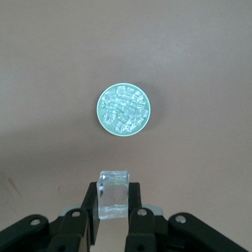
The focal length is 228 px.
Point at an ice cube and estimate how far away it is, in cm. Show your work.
Location: (114, 202)
Endpoints: (112, 171), (112, 218)
Apparent size = 218 − 171 = 47 px
Physical size ≈ 3.2 cm
Depth = focal length × physical size / apparent size = 228 × 3.2 / 47 = 15.5 cm
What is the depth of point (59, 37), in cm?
59.5
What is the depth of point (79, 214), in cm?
11.6
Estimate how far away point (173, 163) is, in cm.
64.0
